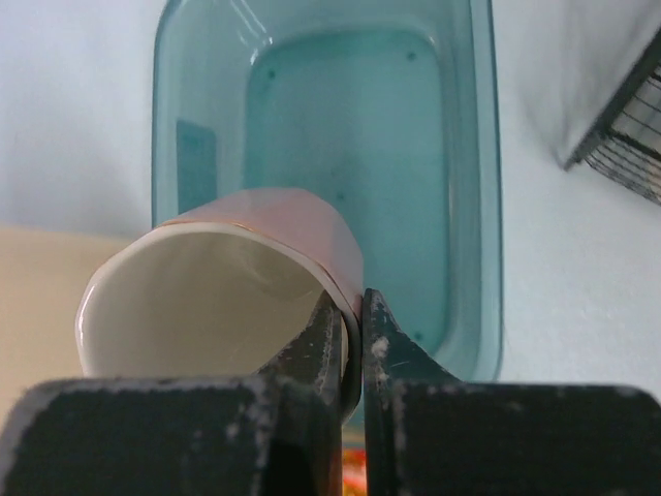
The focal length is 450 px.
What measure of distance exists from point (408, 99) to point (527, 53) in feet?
0.330

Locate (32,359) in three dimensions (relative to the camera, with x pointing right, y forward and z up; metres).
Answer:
(-0.179, 0.276, -0.067)

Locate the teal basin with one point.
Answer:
(477, 207)

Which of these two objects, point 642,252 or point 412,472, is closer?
point 412,472

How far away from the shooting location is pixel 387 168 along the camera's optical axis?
0.377 metres

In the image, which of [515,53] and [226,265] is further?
[515,53]

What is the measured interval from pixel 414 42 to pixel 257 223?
0.312m

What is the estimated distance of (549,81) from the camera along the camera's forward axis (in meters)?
0.342

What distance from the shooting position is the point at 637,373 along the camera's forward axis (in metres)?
0.315

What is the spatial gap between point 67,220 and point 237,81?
0.235 m

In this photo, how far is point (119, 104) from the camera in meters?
0.466

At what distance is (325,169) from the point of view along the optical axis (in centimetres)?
39.4

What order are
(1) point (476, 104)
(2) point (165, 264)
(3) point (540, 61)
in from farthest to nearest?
1. (3) point (540, 61)
2. (1) point (476, 104)
3. (2) point (165, 264)

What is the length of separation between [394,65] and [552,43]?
0.417 feet

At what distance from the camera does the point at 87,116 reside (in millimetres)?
478

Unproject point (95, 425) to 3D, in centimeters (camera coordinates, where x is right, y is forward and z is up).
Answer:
(-1.7, 3.4, -1.3)

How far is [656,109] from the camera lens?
309 millimetres

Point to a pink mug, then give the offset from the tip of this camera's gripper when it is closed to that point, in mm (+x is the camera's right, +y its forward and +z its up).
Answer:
[225, 290], offset (-50, 30, 1)

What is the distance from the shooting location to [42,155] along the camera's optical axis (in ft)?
1.621
